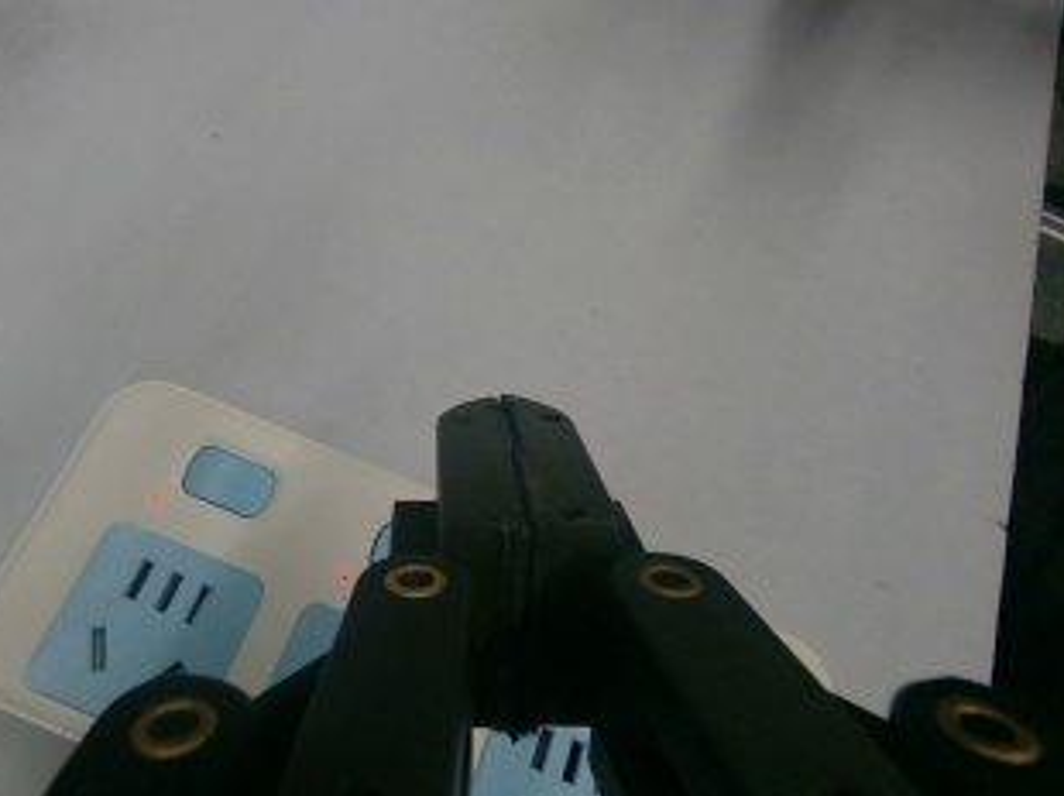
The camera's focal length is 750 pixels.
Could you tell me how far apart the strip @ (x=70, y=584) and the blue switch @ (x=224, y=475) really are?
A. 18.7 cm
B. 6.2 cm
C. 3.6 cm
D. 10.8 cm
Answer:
C
